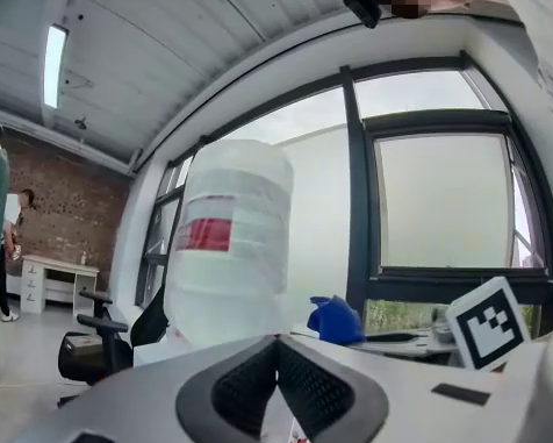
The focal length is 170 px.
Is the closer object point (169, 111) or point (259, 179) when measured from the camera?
point (259, 179)

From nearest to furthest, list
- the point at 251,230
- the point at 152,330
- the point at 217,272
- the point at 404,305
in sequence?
the point at 217,272
the point at 251,230
the point at 404,305
the point at 152,330

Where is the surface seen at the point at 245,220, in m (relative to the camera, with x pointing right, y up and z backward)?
(-0.052, 0.003, -0.294)

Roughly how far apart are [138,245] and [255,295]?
2.65 m

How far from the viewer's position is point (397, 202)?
2.648ft

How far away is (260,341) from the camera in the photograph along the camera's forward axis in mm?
87

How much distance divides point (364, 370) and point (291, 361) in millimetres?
40

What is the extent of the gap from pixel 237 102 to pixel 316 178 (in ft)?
4.05

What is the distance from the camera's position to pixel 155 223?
2278 mm

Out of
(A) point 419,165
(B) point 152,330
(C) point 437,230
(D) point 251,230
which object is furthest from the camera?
(B) point 152,330

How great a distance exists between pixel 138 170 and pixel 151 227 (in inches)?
56.55

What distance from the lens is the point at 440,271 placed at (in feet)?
1.60

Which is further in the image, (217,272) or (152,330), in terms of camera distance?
(152,330)

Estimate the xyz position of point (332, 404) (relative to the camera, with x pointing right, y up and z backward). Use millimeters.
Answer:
(24, -76, -48)

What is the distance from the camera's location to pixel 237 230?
285mm

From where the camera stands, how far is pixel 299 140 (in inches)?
47.70

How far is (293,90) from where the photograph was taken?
1412mm

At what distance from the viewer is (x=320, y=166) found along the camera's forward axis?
104.6 cm

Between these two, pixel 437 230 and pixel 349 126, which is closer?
pixel 437 230

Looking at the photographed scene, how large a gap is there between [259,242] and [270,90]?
1.67 m

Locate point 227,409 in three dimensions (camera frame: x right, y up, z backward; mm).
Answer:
(-23, -81, -49)

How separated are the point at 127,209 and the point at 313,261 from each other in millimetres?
3168

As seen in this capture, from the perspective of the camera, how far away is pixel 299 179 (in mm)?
1107
